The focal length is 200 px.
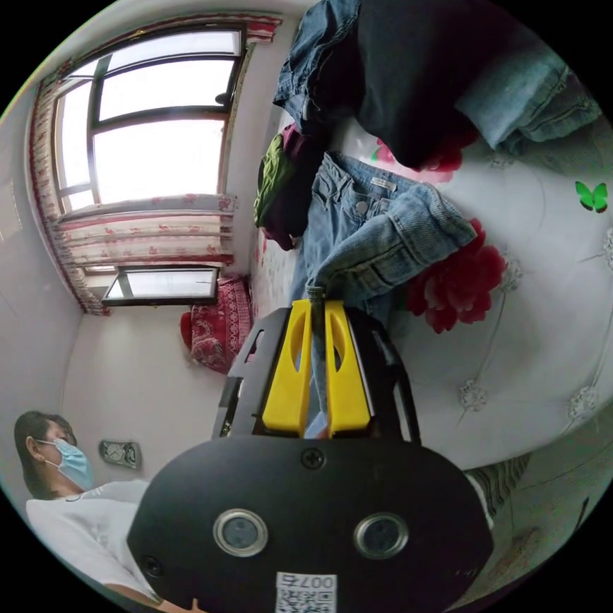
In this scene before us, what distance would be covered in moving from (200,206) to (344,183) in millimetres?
1596

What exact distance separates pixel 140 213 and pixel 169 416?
1.888 m

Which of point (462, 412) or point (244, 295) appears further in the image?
point (244, 295)

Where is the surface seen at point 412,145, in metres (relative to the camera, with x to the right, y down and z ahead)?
(0.118, -0.180, 0.161)

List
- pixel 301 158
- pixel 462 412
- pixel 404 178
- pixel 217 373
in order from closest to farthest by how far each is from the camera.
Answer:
1. pixel 462 412
2. pixel 404 178
3. pixel 301 158
4. pixel 217 373

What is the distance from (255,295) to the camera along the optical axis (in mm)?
1725

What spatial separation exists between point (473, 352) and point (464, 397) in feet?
0.153

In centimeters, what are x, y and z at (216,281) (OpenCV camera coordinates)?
(-99.6, -27.7, 206.1)

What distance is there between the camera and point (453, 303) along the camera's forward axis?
0.169m

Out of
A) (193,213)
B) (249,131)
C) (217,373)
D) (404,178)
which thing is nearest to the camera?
(404,178)

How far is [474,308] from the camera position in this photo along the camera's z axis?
0.147 metres

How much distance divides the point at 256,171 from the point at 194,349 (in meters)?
1.656

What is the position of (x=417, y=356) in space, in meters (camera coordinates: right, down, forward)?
(0.131, 0.059, 0.210)

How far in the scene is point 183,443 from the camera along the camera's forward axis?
142.6 centimetres

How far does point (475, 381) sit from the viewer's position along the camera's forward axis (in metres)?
0.137

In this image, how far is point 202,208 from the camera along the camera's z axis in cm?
142.7

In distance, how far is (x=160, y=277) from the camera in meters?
1.941

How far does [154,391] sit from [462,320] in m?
2.362

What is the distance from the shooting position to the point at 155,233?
56.12 inches

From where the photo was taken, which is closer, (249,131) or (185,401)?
(249,131)

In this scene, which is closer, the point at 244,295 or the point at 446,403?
the point at 446,403

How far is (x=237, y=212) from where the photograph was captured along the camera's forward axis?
5.214 feet

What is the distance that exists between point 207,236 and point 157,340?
1.249 meters
